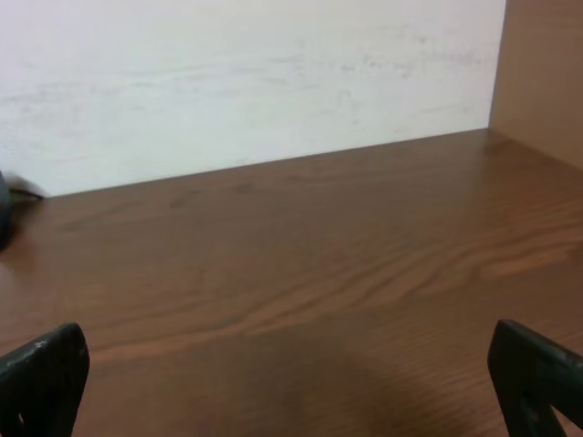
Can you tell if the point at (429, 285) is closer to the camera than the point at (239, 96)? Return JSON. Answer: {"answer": true}
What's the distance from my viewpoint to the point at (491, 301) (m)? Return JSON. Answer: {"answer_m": 0.332}
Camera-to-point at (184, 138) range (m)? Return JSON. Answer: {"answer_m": 0.571}
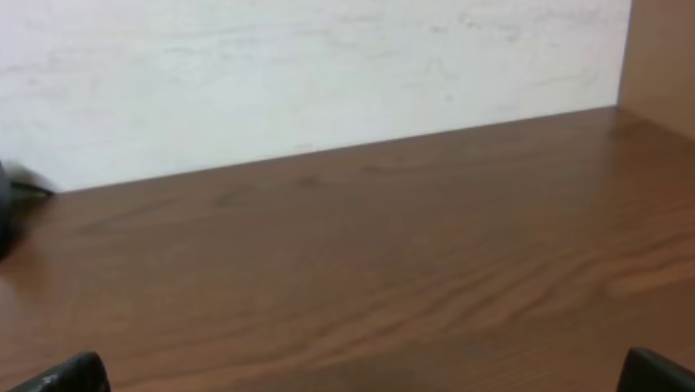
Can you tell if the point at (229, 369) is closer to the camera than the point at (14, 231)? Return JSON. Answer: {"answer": true}
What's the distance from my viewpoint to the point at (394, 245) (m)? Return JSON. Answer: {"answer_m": 0.428}
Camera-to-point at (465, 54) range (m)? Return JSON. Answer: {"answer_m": 0.611}
